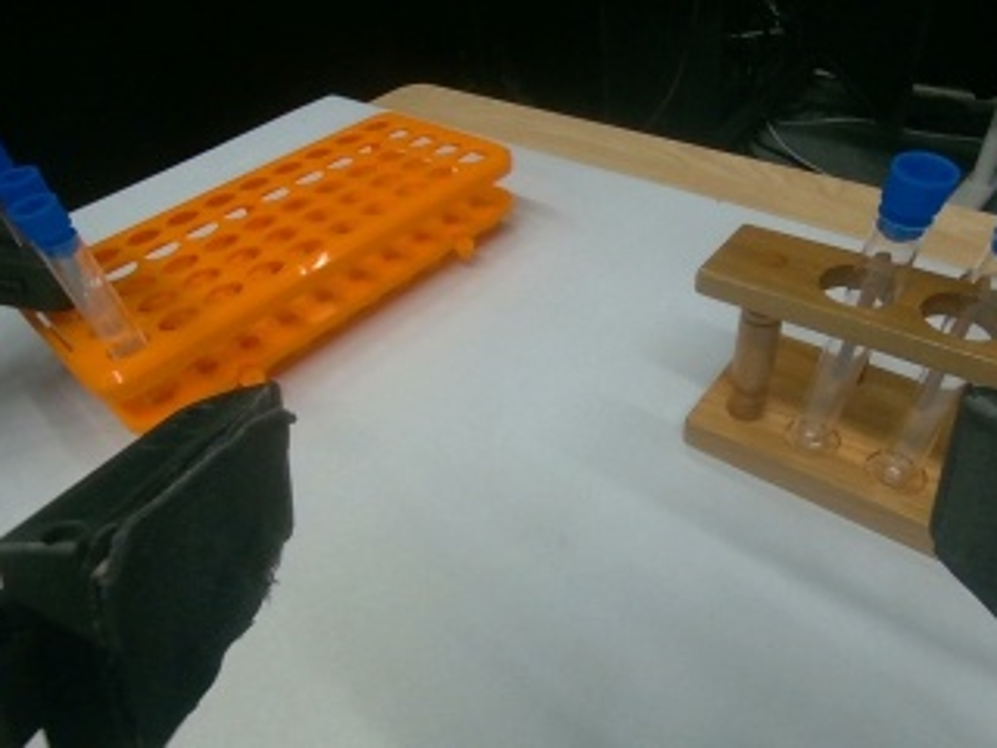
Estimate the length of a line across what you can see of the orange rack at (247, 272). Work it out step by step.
Actual span ≈ 23.8 cm
Edge pixels: (66, 365), (509, 156)
Span in pixels = √((509 − 66)² + (365 − 156)²) = 490 px
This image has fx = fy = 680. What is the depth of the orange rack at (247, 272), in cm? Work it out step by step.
Distance from the camera = focal length × actual span ÷ span in pixels = 680 × 23.8 ÷ 490 = 33.0 cm
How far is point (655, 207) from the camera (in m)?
0.416
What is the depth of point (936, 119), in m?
1.806
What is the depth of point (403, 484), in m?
0.276
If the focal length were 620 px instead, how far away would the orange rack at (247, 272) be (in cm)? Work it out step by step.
Distance from the camera = focal length × actual span ÷ span in pixels = 620 × 23.8 ÷ 490 = 30.1 cm
